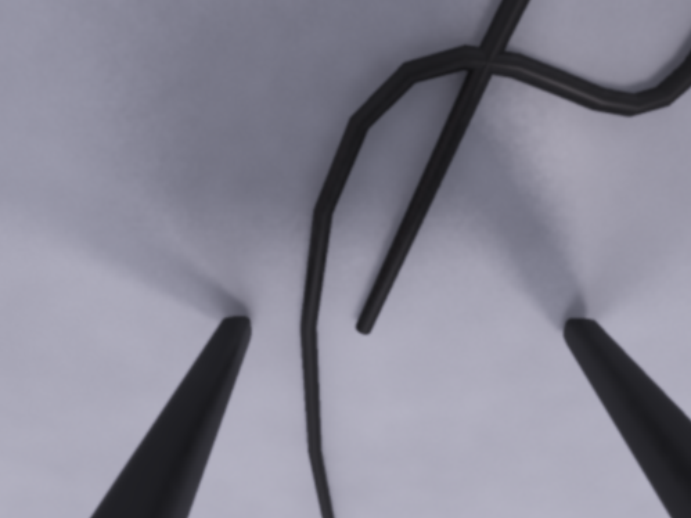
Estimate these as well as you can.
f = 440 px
**Estimate how far from the lens pixel 226,436 is.**
approx. 138 mm

**how far pixel 607,182 from pixel 56,413**
approx. 159 mm

**Need depth of pixel 583,515 from the camera.**
approx. 152 mm

**the camera and pixel 6,414 less than 200 mm apart? Reply YES or NO.**
YES

**what depth is pixel 607,182 at**
approx. 89 mm

